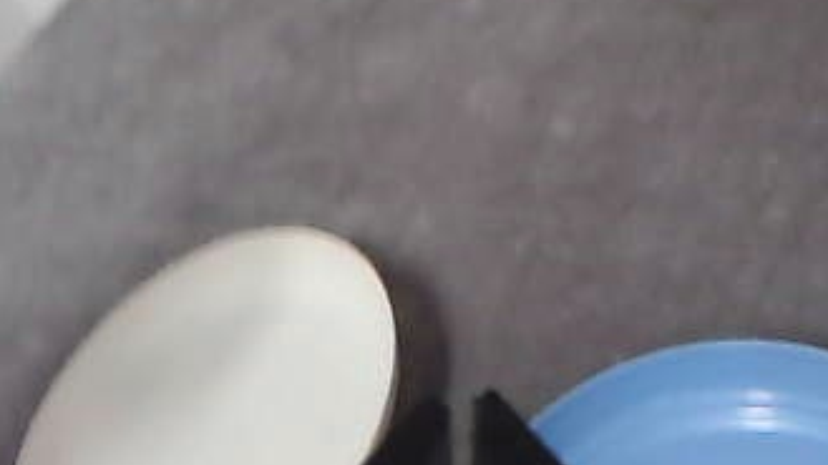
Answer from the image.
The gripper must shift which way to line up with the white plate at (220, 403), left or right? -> Left.
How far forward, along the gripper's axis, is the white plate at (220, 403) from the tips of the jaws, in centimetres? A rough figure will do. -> Approx. 35 centimetres.
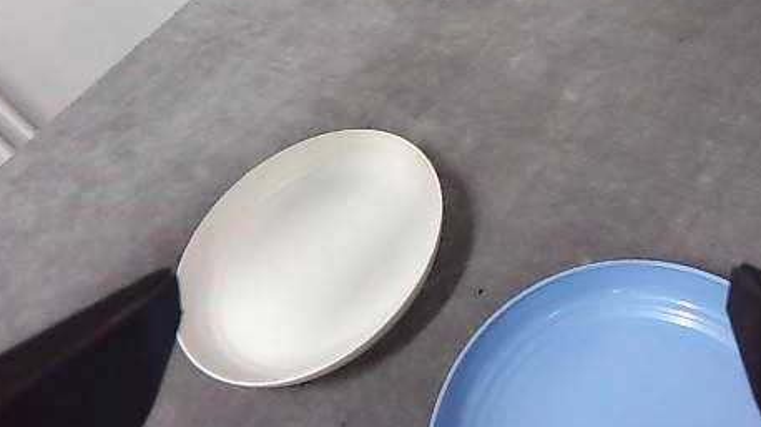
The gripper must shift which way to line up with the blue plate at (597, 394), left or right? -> Right.
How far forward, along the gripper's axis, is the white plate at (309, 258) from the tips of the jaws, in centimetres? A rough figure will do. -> Approx. 35 centimetres.
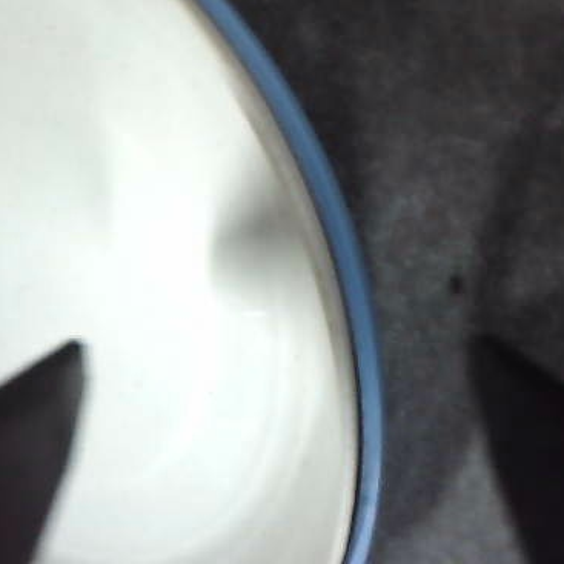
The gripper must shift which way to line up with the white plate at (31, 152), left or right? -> Left.
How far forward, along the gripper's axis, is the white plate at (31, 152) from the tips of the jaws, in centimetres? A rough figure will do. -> Approx. 5 centimetres.
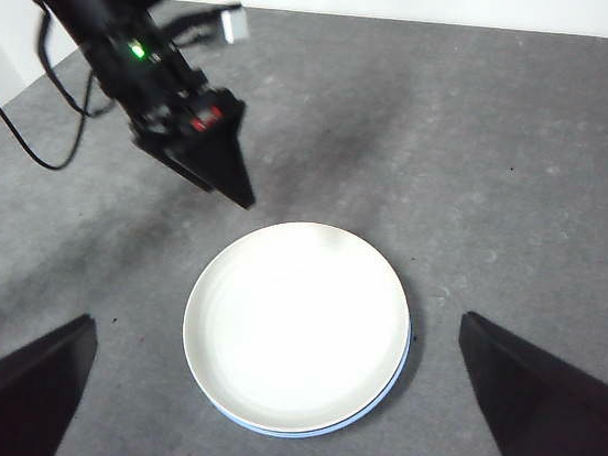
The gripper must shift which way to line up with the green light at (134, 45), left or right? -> Left.
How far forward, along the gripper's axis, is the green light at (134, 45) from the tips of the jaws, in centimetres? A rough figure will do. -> Approx. 22 centimetres.
